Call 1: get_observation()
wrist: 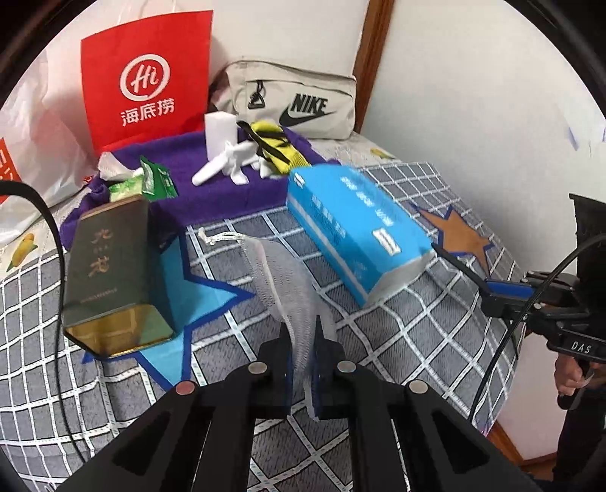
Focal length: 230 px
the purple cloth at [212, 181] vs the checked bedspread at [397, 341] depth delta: 95 mm
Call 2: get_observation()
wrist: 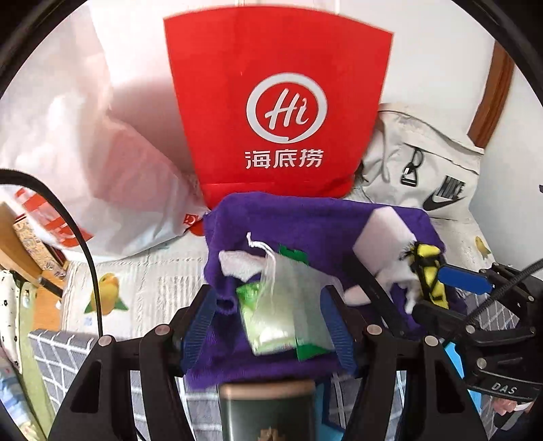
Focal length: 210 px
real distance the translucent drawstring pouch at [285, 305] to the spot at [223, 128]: 197 mm
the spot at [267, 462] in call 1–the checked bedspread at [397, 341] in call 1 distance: 149 mm
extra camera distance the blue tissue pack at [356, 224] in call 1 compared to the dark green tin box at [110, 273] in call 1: 77 mm
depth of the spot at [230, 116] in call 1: 267 mm
